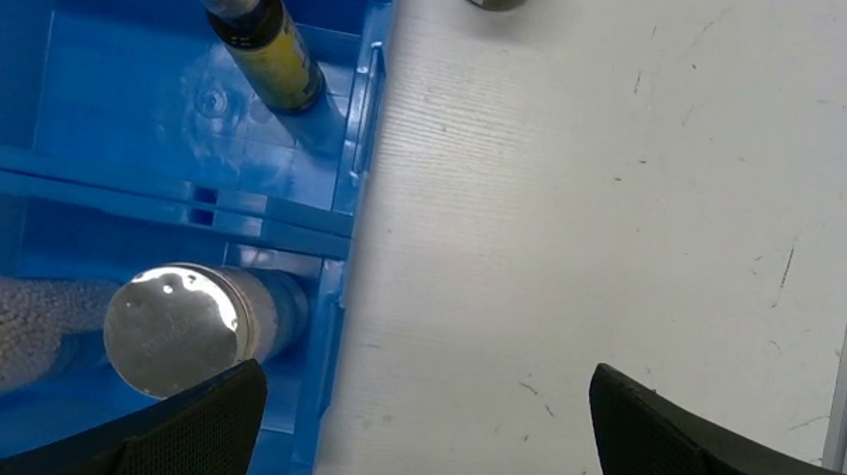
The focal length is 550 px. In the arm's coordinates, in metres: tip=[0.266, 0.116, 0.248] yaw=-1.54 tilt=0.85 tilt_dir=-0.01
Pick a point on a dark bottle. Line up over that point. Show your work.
Dark bottle: pixel (247, 14)
Where the gripper would land: (424, 325)
Error right in the image ~ -0.081 m
Error up in the image ~ 0.150 m
Image right, in the arm's axes = (cos(yaw), sin(yaw)) = (cos(-1.54), sin(-1.54)) = (0.031, -1.000)
Image up, in the arm's axes = (-sin(yaw), cos(yaw)) = (1.000, 0.031)
Move = error right * image right + error up * image up = -0.081 * (0.031, -1.000) + 0.150 * (1.000, 0.031) = (0.147, 0.086) m
New position = tip + move = (0.266, 0.116) + (0.147, 0.086) = (0.413, 0.202) m
Distance to move = sqrt(0.147**2 + 0.086**2) = 0.170 m
Lined up to begin with (within 0.02 m)? 0.170 >= 0.02, so no
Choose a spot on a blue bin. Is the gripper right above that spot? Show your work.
Blue bin: pixel (145, 159)
Where the gripper would land: (424, 325)
Error right in the image ~ -0.189 m
Error up in the image ~ 0.112 m
Image right, in the arm's axes = (cos(yaw), sin(yaw)) = (cos(-1.54), sin(-1.54)) = (0.031, -1.000)
Image up, in the arm's axes = (-sin(yaw), cos(yaw)) = (1.000, 0.031)
Move = error right * image right + error up * image up = -0.189 * (0.031, -1.000) + 0.112 * (1.000, 0.031) = (0.106, 0.192) m
New position = tip + move = (0.266, 0.116) + (0.106, 0.192) = (0.372, 0.308) m
Distance to move = sqrt(0.106**2 + 0.192**2) = 0.219 m
Lined up (within 0.02 m)? 0.219 >= 0.02, so no
